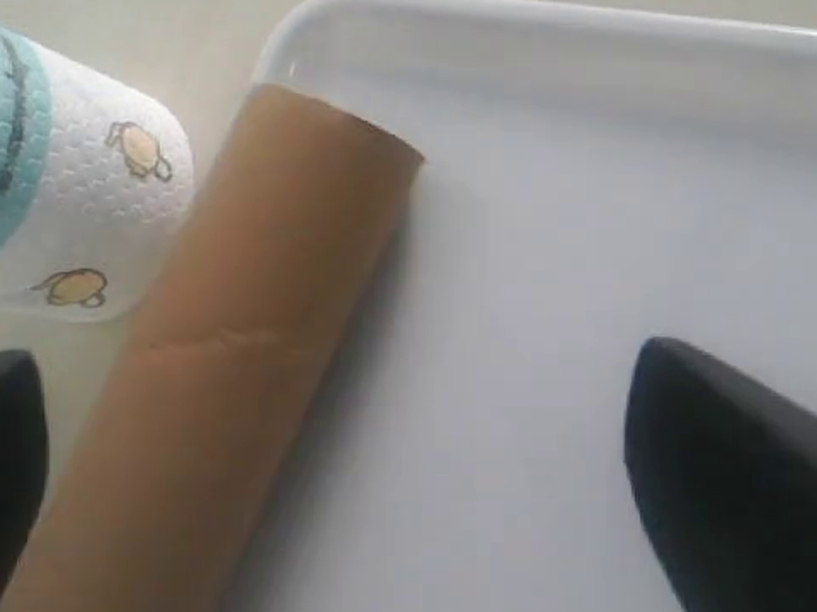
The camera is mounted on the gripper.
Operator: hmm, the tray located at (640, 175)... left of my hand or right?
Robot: right
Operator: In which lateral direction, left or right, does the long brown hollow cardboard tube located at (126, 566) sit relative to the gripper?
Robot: left
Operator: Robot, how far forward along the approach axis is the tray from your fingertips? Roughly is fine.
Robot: 0.09 meters
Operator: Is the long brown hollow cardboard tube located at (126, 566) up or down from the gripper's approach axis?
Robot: down
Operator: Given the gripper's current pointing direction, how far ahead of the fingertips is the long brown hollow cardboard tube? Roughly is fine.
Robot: 0.06 meters
